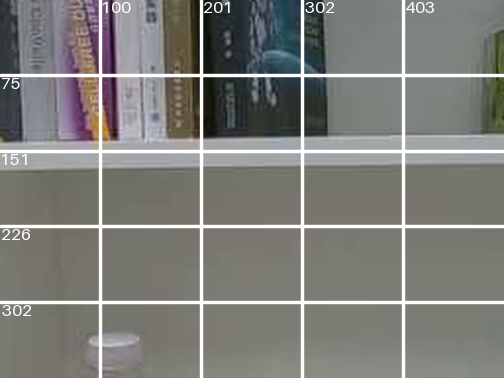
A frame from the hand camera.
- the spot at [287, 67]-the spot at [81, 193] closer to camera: spot at [287, 67]
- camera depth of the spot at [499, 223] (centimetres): 73.4
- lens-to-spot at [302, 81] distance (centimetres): 66.1
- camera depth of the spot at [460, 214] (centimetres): 73.5
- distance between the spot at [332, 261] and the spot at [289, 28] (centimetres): 22.7
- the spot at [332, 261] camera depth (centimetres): 74.2
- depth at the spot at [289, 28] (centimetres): 64.0
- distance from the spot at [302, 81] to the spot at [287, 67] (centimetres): 3.5
